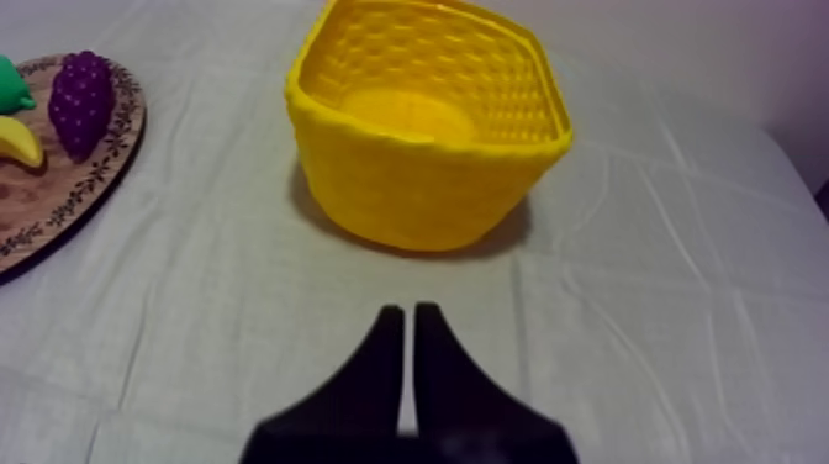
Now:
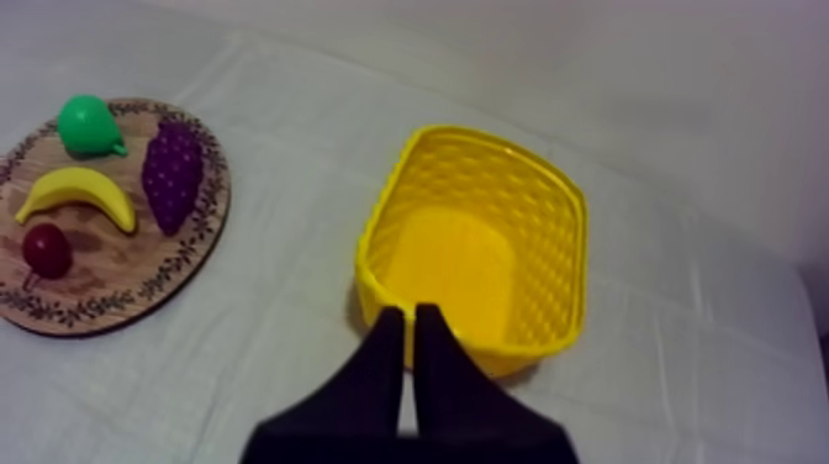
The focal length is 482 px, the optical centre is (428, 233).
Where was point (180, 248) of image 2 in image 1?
[93, 170]
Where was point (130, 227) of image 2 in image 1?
[37, 162]
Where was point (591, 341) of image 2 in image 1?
[581, 198]
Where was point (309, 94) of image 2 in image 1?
[222, 23]
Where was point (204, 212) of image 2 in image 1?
[117, 133]
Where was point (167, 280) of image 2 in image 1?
[78, 202]
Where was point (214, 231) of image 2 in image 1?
[129, 146]
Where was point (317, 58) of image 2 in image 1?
out of view
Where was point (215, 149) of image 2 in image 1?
[127, 78]
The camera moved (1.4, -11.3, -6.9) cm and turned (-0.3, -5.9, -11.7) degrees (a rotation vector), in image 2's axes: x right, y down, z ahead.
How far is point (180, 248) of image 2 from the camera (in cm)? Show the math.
Match in image 1: (93, 170)
Lens distortion: too large to triangulate
Depth ≈ 39.6 cm
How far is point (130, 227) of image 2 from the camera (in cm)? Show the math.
Match in image 1: (37, 162)
Lens distortion: too large to triangulate
Depth ≈ 38.5 cm
